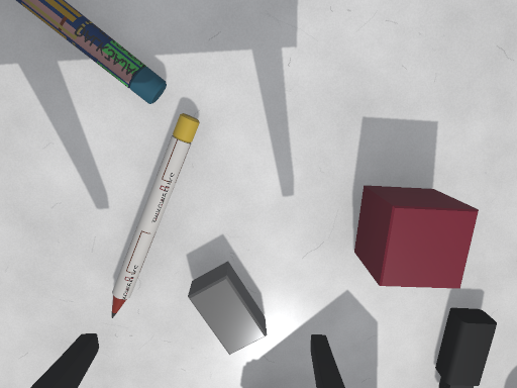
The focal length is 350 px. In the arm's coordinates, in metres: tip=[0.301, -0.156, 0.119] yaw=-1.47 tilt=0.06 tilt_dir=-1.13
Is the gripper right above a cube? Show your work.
Cube: pixel (414, 236)
Spot straight below the gripper: (211, 296)
Offset right in the image ≈ 0.091 m
Offset up in the image ≈ 0.038 m
Image right, in the arm's axes = (cos(yaw), sin(yaw)) = (cos(-1.47), sin(-1.47)) = (0.101, -0.995)
Image up, in the arm's axes = (-sin(yaw), cos(yaw)) = (0.995, 0.101)
Move = offset right * image right + offset up * image up = 0.091 * (0.101, -0.995) + 0.038 * (0.995, 0.101) = (0.047, -0.087) m
New position = tip + move = (0.301, -0.156) + (0.047, -0.087) = (0.348, -0.243) m
Length of the move = sqrt(0.047^2 + (-0.087)^2) = 0.099 m
Lined up (within 0.02 m)? 0.099 >= 0.02, so no
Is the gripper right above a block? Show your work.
Block: pixel (227, 308)
Spot straight below the gripper: (211, 296)
Offset right in the image ≈ 0.008 m
Offset up in the image ≈ -0.008 m
Image right, in the arm's axes = (cos(yaw), sin(yaw)) = (cos(-1.47), sin(-1.47)) = (0.101, -0.995)
Image up, in the arm's axes = (-sin(yaw), cos(yaw)) = (0.995, 0.101)
Move = offset right * image right + offset up * image up = 0.008 * (0.101, -0.995) + (-0.008) * (0.995, 0.101) = (-0.007, -0.009) m
New position = tip + move = (0.301, -0.156) + (-0.007, -0.009) = (0.294, -0.165) m
Length of the move = sqrt((-0.007)^2 + (-0.009)^2) = 0.011 m
Lined up (within 0.02 m)? 0.011 < 0.02, so yes
